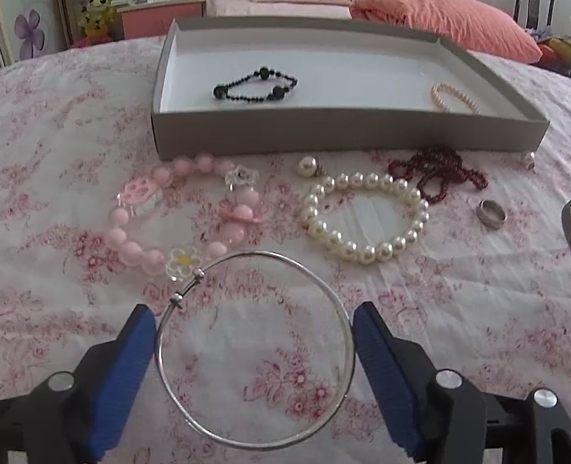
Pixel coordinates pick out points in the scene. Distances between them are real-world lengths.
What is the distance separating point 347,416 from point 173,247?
11.1cm

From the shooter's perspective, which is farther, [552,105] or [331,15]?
[331,15]

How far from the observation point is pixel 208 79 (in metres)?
0.290

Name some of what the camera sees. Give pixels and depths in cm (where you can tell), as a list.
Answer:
- pearl earring (307, 167): 21.2 cm
- metal ring (490, 214)
- small pink pearl bracelet (453, 100)
- thin silver wire bangle (263, 254)
- grey tray (345, 132): 22.3 cm
- black bead bracelet (256, 84)

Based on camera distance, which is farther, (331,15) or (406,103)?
(331,15)

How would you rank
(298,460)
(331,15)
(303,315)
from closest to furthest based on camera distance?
(298,460)
(303,315)
(331,15)

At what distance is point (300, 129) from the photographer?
0.707 ft

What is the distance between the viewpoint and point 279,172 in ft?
0.714

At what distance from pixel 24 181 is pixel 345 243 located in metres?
0.209

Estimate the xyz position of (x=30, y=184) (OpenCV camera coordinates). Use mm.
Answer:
(-167, -30, 192)

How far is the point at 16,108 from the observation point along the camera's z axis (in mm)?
257

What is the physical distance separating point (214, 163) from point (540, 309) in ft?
0.696

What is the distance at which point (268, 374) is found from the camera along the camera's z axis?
0.449ft

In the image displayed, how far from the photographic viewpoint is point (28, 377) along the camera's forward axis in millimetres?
117

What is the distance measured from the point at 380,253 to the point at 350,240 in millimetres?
18

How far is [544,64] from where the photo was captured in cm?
169.9

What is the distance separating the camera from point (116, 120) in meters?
0.245

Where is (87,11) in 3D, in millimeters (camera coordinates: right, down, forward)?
(-1085, -1240, 1508)
